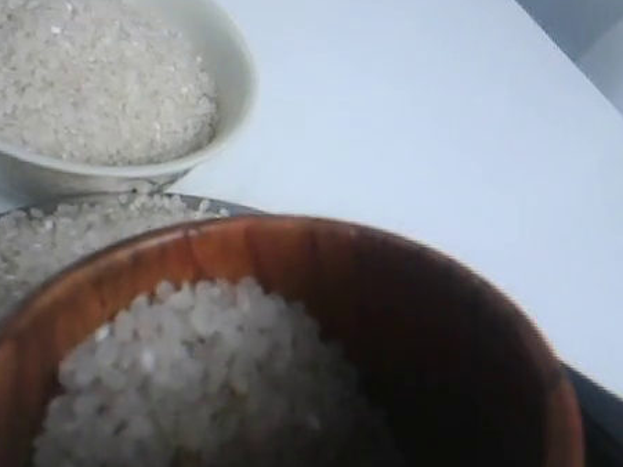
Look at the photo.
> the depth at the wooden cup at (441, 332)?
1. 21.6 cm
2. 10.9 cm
2. 10.9 cm
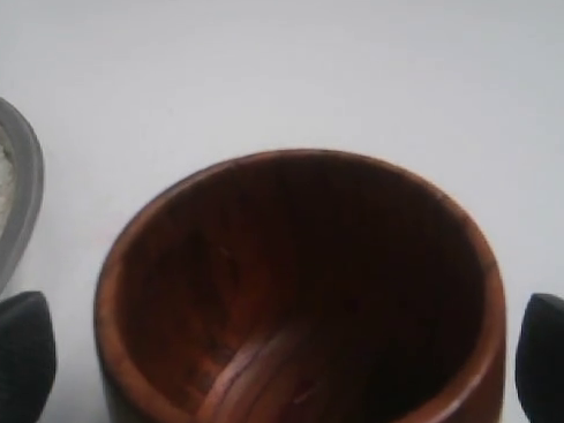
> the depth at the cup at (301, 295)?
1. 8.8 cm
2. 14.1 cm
2. 14.1 cm
